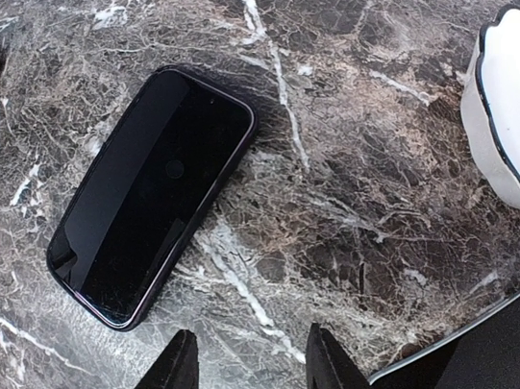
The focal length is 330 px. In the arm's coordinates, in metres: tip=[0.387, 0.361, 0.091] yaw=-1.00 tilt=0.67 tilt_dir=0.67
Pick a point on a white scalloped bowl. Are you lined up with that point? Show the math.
White scalloped bowl: at (515, 92)
Where the gripper would land if lowered vertically: (264, 305)
Gap right in the image ≈ 0.150 m
Gap up in the image ≈ 0.109 m
Image right, in the arm's axes = (cos(yaw), sin(yaw)) = (cos(-1.00), sin(-1.00)) = (0.540, -0.841)
Image up, in the arm's axes = (-sin(yaw), cos(yaw)) = (0.841, 0.540)
Move = gap right * image right + gap up * image up = 0.150 * (0.540, -0.841) + 0.109 * (0.841, 0.540) = (0.173, -0.067) m
Target = tip + move = (0.387, 0.361) + (0.173, -0.067) = (0.560, 0.294) m
Length of the move = sqrt(0.173^2 + (-0.067)^2) = 0.186 m
Lined up (within 0.02 m)? 0.186 >= 0.02, so no
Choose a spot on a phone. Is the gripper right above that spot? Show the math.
Phone: at (157, 176)
Where the gripper would land if lowered vertically: (264, 305)
Gap right in the image ≈ -0.058 m
Gap up in the image ≈ 0.069 m
Image right, in the arm's axes = (cos(yaw), sin(yaw)) = (cos(-1.00), sin(-1.00)) = (0.540, -0.841)
Image up, in the arm's axes = (-sin(yaw), cos(yaw)) = (0.841, 0.540)
Move = gap right * image right + gap up * image up = -0.058 * (0.540, -0.841) + 0.069 * (0.841, 0.540) = (0.027, 0.086) m
Target = tip + move = (0.387, 0.361) + (0.027, 0.086) = (0.414, 0.447) m
Length of the move = sqrt(0.027^2 + 0.086^2) = 0.090 m
Lined up (within 0.02 m)? 0.090 >= 0.02, so no
